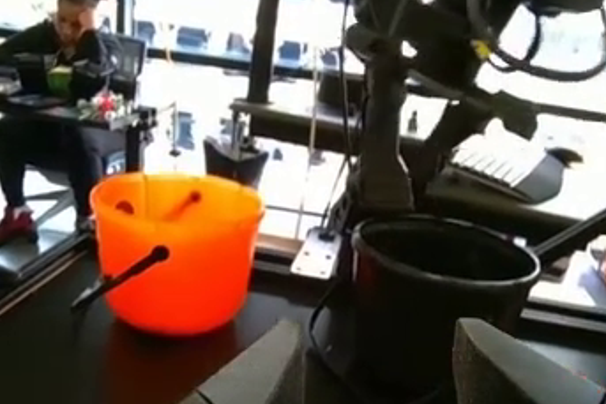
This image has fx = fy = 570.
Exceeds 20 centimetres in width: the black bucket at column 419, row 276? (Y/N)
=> N.
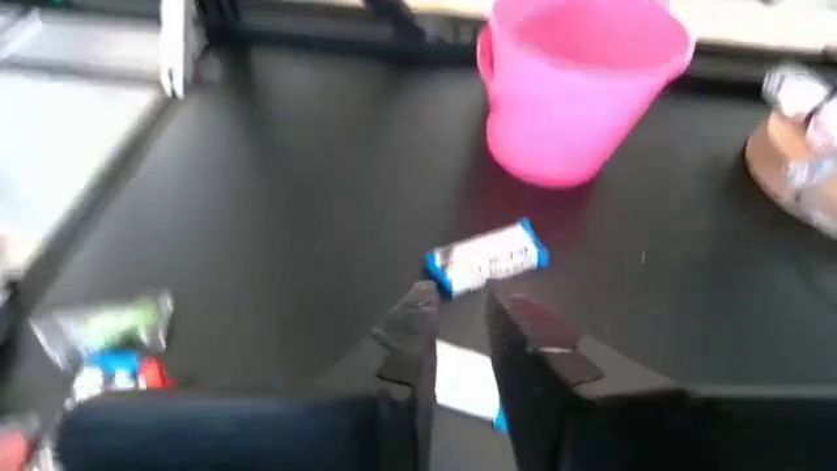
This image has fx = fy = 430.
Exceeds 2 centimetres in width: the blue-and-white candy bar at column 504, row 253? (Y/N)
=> Y.
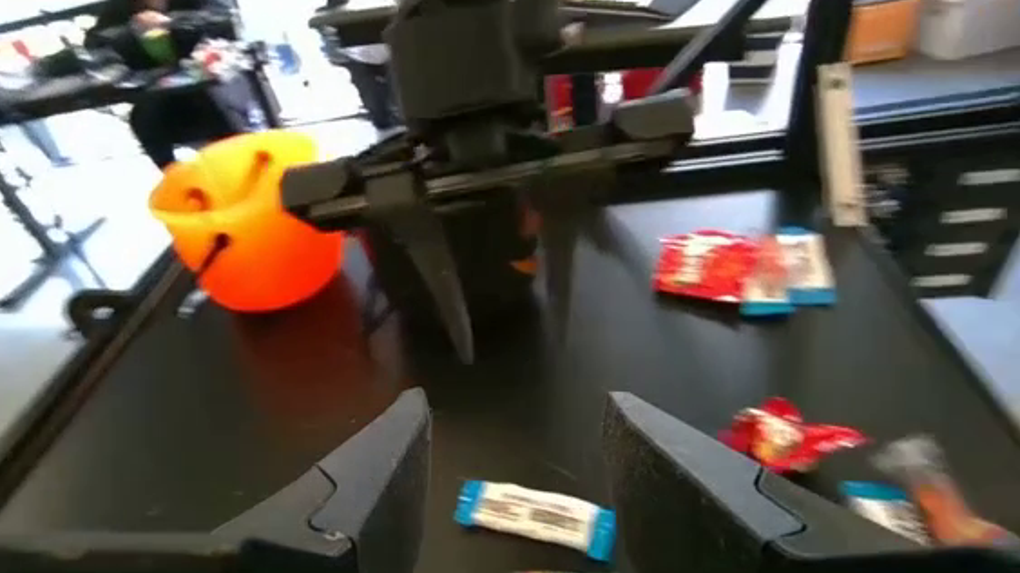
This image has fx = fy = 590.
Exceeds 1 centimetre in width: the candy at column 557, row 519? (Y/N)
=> Y.
